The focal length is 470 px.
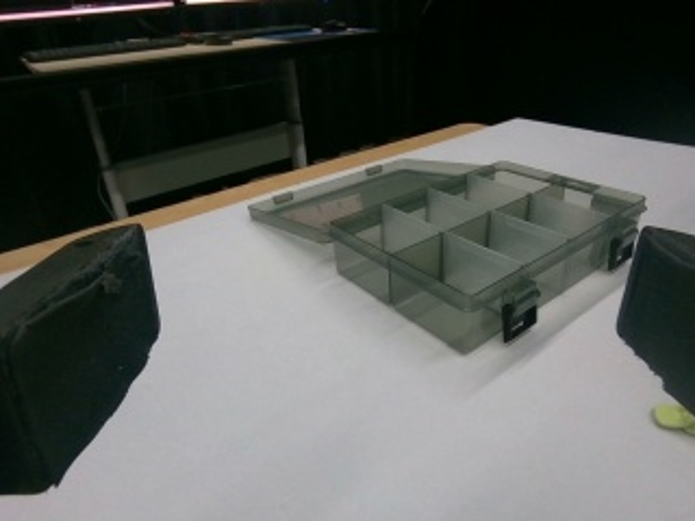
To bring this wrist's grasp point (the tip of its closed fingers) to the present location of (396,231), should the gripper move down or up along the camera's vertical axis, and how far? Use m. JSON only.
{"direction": "up", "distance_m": 0.028}

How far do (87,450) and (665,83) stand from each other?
0.963 metres

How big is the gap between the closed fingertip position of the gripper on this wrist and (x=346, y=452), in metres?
0.128

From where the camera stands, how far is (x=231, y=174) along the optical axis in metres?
1.821

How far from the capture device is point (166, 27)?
170.3cm

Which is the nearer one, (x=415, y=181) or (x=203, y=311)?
(x=203, y=311)

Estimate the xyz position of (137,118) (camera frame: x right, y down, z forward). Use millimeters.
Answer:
(-767, -521, 1721)

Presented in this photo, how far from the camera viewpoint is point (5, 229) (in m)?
1.460

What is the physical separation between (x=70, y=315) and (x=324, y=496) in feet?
0.516

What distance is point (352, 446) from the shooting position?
0.214m

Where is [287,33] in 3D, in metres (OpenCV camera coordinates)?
(-0.184, -0.703, 1.451)

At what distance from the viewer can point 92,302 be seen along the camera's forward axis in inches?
2.77

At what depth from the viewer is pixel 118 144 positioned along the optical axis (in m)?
1.718

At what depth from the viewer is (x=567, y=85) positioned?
96.7 centimetres

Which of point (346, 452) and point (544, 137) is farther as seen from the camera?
point (544, 137)

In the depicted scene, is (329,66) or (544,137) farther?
(329,66)

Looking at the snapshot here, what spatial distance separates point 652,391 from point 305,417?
172mm

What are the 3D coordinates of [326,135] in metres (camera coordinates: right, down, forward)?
(-0.089, -0.542, 2.042)

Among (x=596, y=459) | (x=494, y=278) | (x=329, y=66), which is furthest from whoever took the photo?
(x=329, y=66)

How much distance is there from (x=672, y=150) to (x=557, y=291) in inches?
16.15

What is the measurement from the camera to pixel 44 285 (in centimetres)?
6.8

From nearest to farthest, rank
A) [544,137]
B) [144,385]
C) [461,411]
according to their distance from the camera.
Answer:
[461,411] → [144,385] → [544,137]

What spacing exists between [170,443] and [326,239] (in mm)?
180

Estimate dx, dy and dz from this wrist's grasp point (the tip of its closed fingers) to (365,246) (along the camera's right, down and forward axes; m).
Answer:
(0.000, -0.015, 0.189)

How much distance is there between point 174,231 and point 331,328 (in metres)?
0.221

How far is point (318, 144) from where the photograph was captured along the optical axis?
6.709ft

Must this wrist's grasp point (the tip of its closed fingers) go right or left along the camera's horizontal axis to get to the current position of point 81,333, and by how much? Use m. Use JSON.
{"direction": "left", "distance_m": 0.050}
